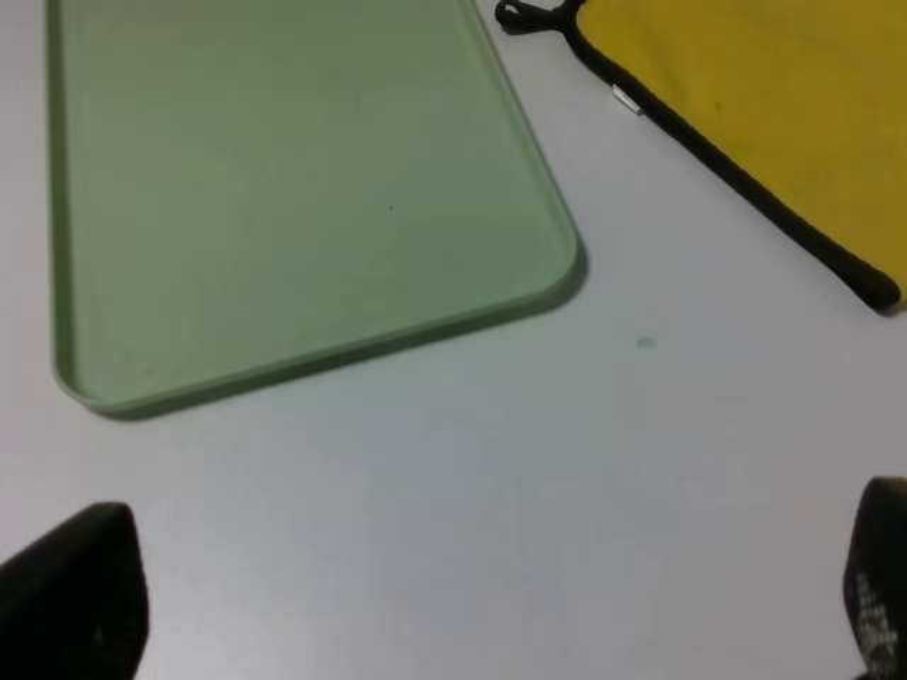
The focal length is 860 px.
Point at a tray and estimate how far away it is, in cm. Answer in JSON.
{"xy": [284, 184], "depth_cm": 48.3}
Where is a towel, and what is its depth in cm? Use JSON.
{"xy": [765, 101], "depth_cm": 48.6}
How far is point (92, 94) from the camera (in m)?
0.527
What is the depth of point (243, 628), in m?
0.359
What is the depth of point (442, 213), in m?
0.468
